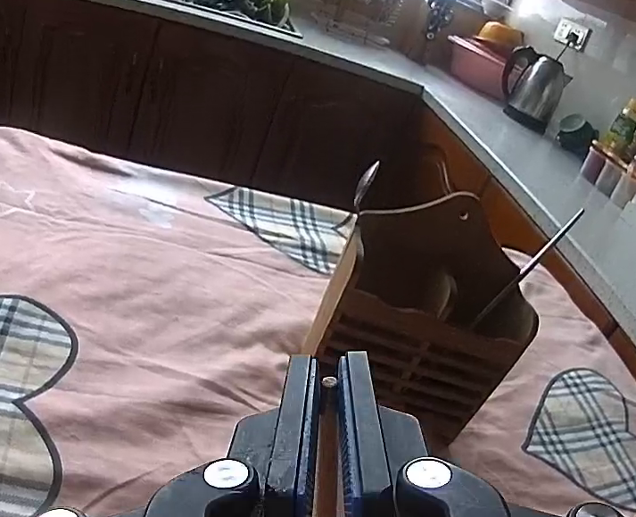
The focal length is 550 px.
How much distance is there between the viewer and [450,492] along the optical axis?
0.073 metres

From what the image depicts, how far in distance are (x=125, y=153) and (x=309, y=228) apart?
94.2 cm

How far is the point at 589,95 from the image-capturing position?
1.520 m

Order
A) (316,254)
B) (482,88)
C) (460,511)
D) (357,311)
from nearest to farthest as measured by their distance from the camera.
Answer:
(460,511), (357,311), (316,254), (482,88)

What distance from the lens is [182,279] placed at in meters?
0.486

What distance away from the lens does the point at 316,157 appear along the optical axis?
4.925 feet

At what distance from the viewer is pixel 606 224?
98.2cm

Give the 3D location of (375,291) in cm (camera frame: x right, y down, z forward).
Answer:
(4.4, 2.5, 42.2)

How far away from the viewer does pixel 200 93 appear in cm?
134.5

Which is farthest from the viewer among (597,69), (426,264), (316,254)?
(597,69)

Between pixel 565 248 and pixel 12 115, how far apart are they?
4.407ft

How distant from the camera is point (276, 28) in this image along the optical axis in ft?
4.440

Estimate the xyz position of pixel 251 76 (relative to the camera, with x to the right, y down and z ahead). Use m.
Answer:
(-0.169, -0.461, 1.341)

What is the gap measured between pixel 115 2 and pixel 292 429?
133.4cm

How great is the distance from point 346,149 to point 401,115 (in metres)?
0.180

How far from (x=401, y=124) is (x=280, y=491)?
1474 millimetres

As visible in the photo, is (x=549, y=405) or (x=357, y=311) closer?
(x=357, y=311)

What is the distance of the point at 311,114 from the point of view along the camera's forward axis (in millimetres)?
1428

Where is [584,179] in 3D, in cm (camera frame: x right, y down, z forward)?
(66.1, -18.8, 124.3)

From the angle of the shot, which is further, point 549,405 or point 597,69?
point 597,69

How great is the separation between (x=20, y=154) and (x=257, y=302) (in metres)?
0.314

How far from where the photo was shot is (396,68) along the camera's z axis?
4.927 ft

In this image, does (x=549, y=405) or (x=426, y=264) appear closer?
(x=426, y=264)
